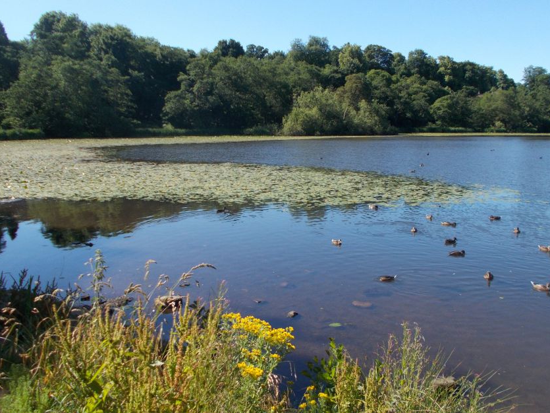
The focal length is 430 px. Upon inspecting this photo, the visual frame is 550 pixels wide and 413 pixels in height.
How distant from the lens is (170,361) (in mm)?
2720

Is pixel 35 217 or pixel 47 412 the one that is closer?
pixel 47 412

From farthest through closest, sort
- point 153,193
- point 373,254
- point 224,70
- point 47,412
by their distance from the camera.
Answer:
1. point 224,70
2. point 153,193
3. point 373,254
4. point 47,412

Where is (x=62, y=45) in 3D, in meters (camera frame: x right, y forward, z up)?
(-30.61, 63.61, 23.13)

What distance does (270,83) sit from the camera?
72.5 metres

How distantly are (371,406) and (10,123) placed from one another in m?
51.7

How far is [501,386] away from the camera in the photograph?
4480 millimetres

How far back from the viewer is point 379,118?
7107cm

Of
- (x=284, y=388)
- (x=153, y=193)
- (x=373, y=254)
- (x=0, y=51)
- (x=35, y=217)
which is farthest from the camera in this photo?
(x=0, y=51)

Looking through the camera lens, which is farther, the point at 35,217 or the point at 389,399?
the point at 35,217

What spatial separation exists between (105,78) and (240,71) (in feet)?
72.5

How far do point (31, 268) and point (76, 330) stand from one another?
19.6ft

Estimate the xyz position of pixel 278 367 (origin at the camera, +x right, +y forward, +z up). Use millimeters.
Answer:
(48, 4854, -1809)

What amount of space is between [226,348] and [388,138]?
2316 inches

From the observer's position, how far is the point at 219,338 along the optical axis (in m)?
3.49

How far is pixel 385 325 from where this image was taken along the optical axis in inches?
229

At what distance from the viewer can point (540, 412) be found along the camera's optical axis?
407 cm

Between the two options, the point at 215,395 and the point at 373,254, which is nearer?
the point at 215,395

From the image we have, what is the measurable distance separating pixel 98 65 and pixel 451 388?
2380 inches

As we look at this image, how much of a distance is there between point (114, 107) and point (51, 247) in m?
49.7

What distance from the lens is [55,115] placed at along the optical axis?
48696 millimetres

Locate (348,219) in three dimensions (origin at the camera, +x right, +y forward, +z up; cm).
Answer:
(209, 1211, -36)

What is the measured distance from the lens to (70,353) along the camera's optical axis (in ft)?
8.11
